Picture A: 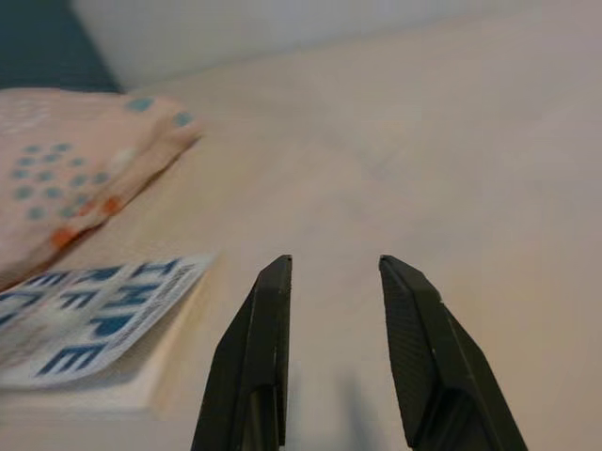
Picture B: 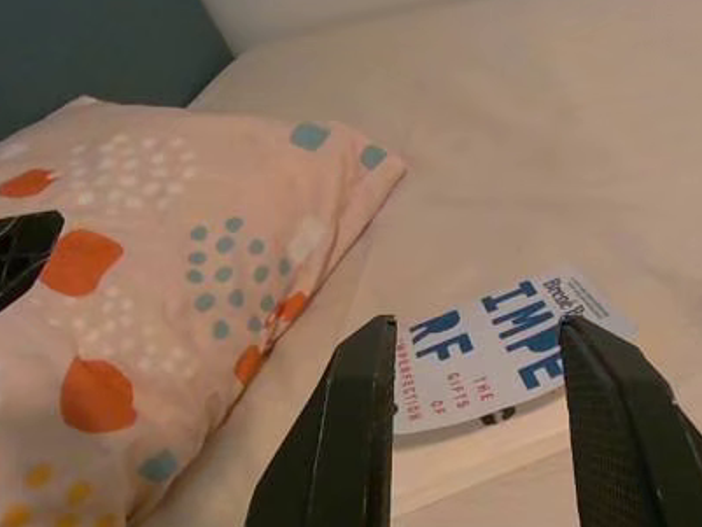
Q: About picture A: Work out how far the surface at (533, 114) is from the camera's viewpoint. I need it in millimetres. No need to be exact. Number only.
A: 378
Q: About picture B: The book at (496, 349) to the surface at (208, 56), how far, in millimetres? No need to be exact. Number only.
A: 708
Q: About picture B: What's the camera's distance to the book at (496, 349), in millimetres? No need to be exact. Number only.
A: 469
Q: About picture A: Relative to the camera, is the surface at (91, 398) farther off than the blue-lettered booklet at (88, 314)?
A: no
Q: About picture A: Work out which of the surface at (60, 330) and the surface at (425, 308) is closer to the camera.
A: surface at (425, 308)
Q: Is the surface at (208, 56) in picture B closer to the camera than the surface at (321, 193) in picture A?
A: no
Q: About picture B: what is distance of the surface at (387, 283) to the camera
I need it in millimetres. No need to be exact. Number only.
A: 592
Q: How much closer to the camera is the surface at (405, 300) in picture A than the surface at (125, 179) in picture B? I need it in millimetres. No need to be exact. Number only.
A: 516
